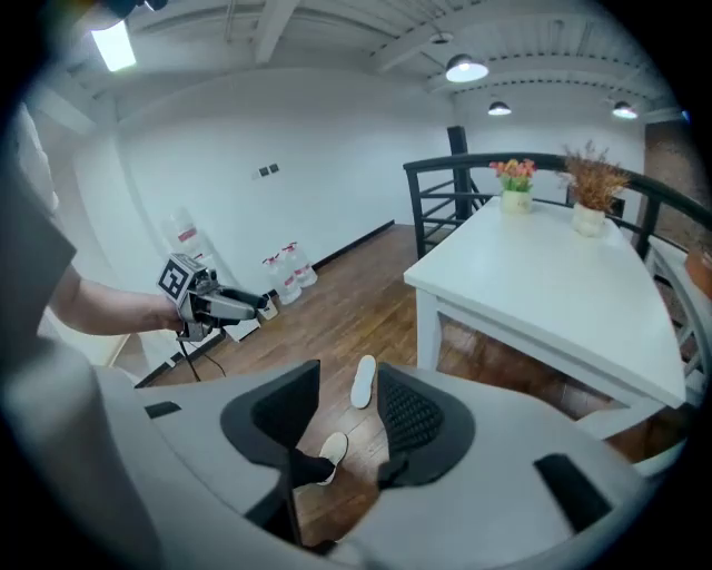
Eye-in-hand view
Seen from the camera, which is farther off, the point at column 444, row 291 or the point at column 375, row 156?
(A) the point at column 444, row 291
(B) the point at column 375, row 156
B
Estimate the camera's range to the point at column 424, row 194.
(A) 0.8 meters
(B) 1.6 meters
(C) 1.1 meters
(D) 0.5 meters
C
Can you tell how much farther the camera is from the point at column 298, row 254 than from the point at column 407, row 421?
(A) 3.3 meters
(B) 5.8 meters
(C) 10.2 meters
(D) 1.9 meters
D
The point at column 310, row 140 closer than 4 meters to the lens?
(A) Yes
(B) No
A
how about the point at column 366, row 259, is it farther than 1.2 meters from the camera
(A) No
(B) Yes
B
